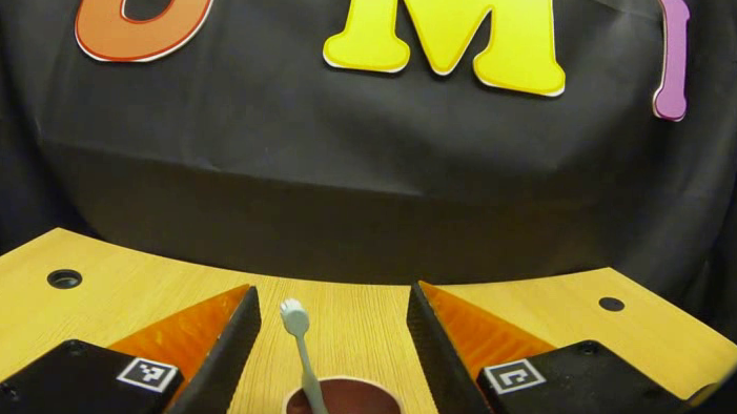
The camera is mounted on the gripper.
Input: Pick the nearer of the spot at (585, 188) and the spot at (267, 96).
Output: spot at (267, 96)
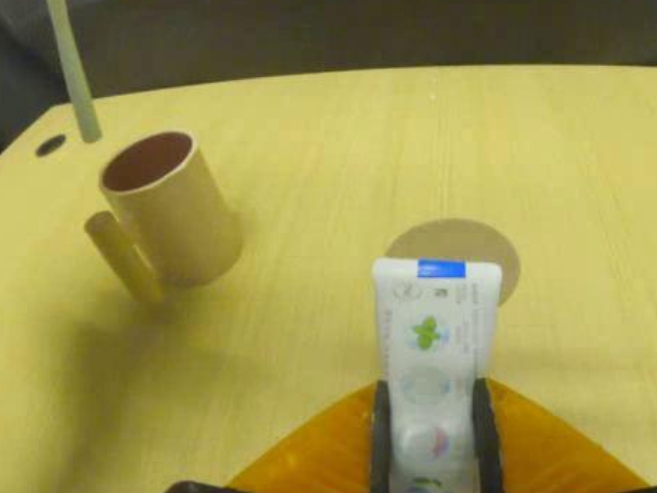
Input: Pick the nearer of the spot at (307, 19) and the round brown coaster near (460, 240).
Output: round brown coaster near (460, 240)
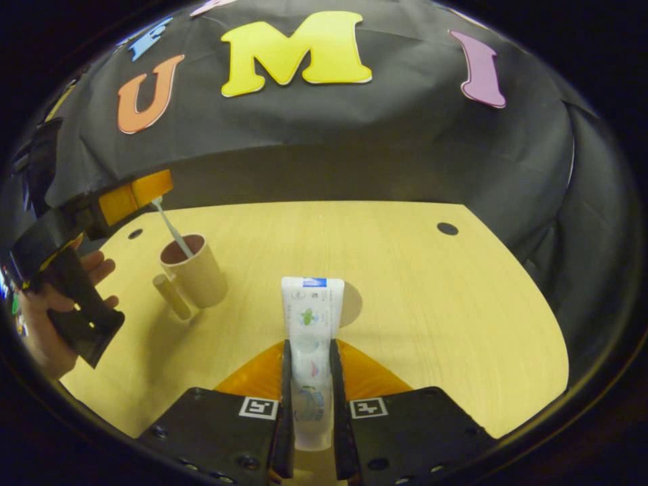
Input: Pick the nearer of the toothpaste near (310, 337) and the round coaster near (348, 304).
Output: toothpaste
